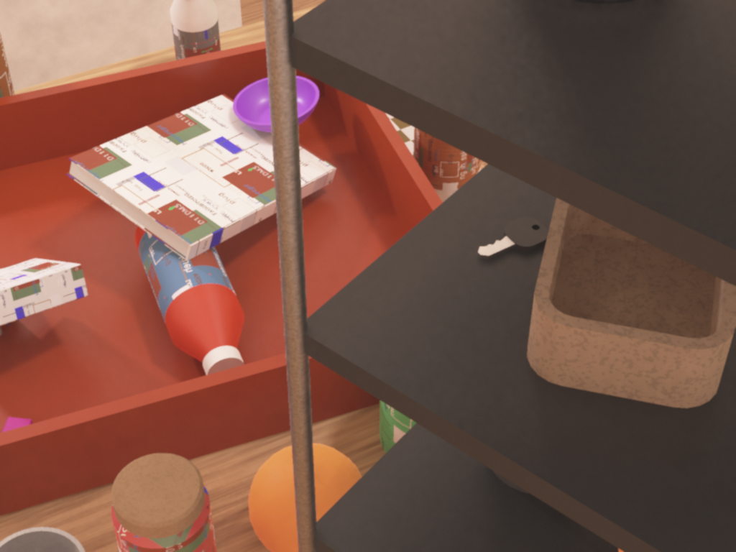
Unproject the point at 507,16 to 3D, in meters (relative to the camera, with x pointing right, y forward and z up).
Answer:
(0.054, 0.509, 0.101)

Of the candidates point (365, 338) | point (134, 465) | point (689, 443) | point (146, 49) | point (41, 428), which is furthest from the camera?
point (146, 49)

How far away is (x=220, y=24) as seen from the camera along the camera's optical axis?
1783mm

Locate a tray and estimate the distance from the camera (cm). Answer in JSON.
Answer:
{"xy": [628, 295], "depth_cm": 62.9}

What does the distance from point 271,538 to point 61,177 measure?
48.1 cm

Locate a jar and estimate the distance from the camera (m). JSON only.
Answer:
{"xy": [162, 507], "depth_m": 0.782}

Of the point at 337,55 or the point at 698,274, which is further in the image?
the point at 698,274

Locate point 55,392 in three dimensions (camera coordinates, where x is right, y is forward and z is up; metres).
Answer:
(-0.246, 1.035, -0.092)

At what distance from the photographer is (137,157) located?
1114 mm

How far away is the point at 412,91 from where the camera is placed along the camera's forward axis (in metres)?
0.47

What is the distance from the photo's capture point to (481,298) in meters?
0.63

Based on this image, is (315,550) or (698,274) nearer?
(698,274)

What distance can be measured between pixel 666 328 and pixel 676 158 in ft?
0.60

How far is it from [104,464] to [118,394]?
87 mm

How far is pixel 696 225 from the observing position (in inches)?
16.64

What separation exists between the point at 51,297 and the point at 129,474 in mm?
260

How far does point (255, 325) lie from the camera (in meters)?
1.09

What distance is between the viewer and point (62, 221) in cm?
117.9

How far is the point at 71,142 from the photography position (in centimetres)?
123.7
